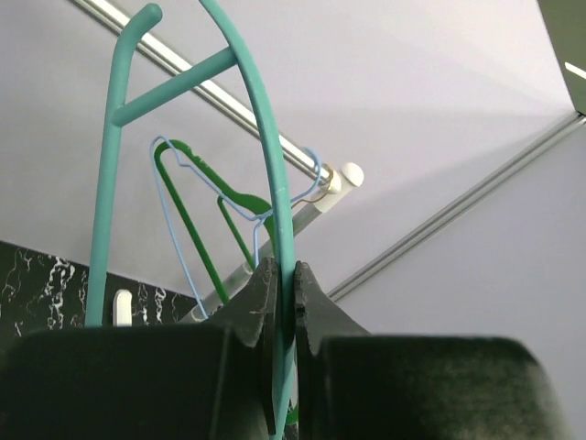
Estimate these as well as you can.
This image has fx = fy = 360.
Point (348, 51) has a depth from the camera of 575 mm.
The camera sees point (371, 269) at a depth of 1013 mm.
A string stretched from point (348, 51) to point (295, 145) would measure 306 mm.
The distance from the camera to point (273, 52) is 540 mm.
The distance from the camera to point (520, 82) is 705 mm.
